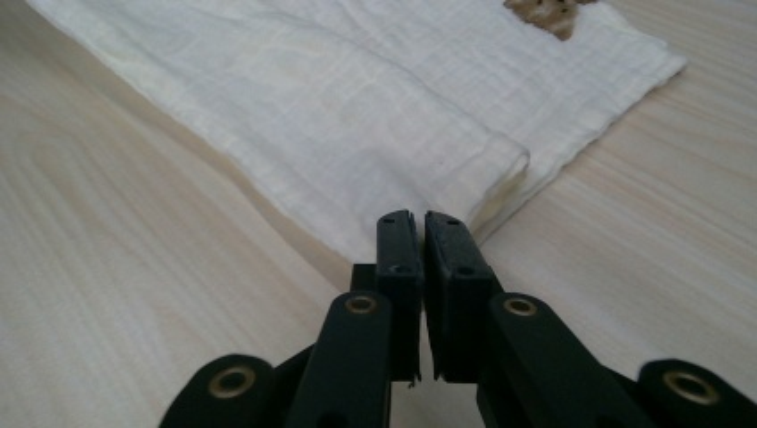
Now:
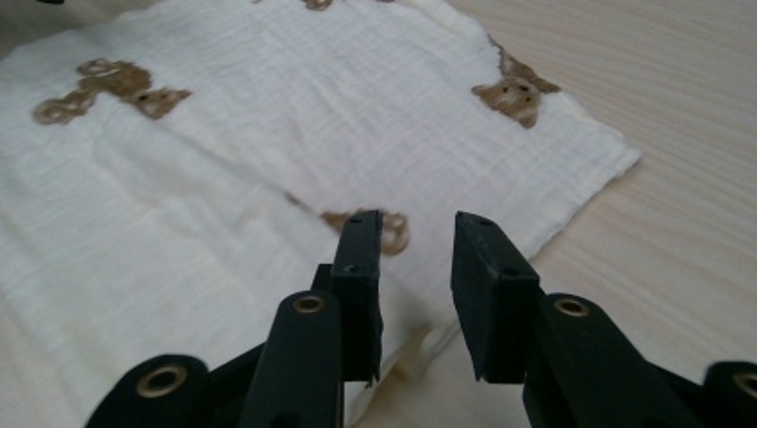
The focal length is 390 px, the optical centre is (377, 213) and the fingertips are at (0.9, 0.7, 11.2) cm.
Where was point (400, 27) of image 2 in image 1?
out of view
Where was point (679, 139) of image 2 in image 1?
[729, 47]
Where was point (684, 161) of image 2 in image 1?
[734, 69]
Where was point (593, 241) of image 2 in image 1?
[630, 150]
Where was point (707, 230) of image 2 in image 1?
[755, 138]
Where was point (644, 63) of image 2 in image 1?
out of view
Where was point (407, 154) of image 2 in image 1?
[437, 67]
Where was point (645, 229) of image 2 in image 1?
[686, 137]
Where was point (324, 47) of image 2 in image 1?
out of view
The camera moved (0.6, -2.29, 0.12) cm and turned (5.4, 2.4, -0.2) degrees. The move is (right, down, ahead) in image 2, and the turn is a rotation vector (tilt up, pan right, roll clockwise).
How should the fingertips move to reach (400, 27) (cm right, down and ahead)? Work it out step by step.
Match in image 1: out of view, so can't triangulate
Estimated depth ~ 24.7 cm
Right of the camera = (x - centre x) * depth / focal length = (400 - 377) * 24.7 / 390 = 1.5 cm
Down from the camera = (y - centre y) * depth / focal length = (27 - 213) * 24.7 / 390 = -11.8 cm
From the fingertips = (right, down, depth) - fingertips = (1.5, -11.8, 24.7) - (0.9, 0.7, 11.2) = (0.6, -12.5, 13.5) cm
Would the fingertips close on that exact spot? no
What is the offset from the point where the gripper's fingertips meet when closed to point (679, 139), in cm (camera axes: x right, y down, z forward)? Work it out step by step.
Match in image 1: (729, 47)
Lens distortion: small
With the camera's turn undone = (729, 47) rotated by (-5.4, -2.4, 0.2) degrees = (690, 95)
Shift in y = 95 - 139 = -44 px
Pixels from centre = 95 - 213 = -118 px
Depth = (focal length * move down - pixels from centre * move ahead) / shift = (390 * (-2.29) - (-118) * 0.12) / (-44) = (-893.1 - (-14.16)) / (-44) = -878.94 / (-44) = 20.0 cm
Right of the camera ~ 15.7 cm
Down from the camera ~ -3.8 cm
From the fingertips = (right, down, depth) - fingertips = (15.7, -3.8, 20.0) - (0.9, 0.7, 11.2) = (14.8, -4.5, 8.8) cm
Would the fingertips close on that exact spot? no
